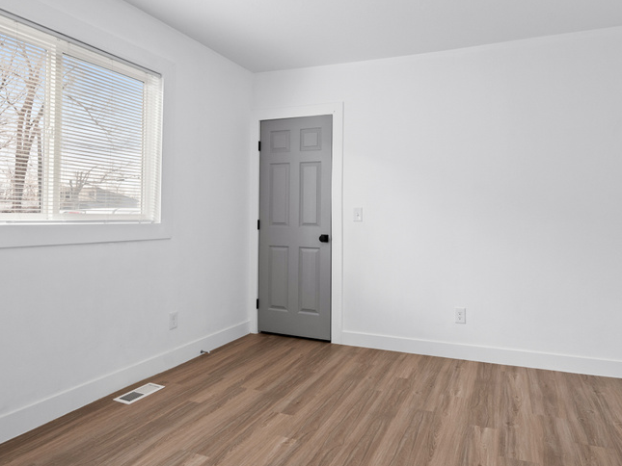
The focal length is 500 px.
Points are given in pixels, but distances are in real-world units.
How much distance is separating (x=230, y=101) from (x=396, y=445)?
3.11 metres

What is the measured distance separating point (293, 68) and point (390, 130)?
3.70ft

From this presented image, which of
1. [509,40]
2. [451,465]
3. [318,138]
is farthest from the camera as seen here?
[318,138]

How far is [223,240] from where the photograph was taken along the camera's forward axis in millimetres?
4359

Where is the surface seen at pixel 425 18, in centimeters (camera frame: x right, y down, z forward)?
(80, -150, 335)

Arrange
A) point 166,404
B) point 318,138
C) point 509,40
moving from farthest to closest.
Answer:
point 318,138, point 509,40, point 166,404

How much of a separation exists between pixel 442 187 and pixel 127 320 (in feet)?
8.34

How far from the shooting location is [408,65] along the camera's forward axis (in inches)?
162

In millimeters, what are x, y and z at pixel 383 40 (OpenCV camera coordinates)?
(568, -1510, 3781)

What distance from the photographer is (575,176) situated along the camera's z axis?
11.8ft

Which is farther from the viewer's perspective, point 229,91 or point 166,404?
point 229,91

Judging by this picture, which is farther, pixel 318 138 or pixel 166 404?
pixel 318 138

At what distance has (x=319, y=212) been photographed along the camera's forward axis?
4474mm

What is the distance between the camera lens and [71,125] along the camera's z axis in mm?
2963

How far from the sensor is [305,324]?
4.56 meters

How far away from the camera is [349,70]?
14.2ft

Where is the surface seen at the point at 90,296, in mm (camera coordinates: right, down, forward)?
(-1323, 372, 3072)

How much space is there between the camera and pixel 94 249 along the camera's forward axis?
122 inches

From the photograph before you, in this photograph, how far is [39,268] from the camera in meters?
2.77

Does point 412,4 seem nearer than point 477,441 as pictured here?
No

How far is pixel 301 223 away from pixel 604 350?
2588 millimetres

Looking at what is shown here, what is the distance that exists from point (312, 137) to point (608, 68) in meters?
2.40

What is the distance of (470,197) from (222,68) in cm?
236
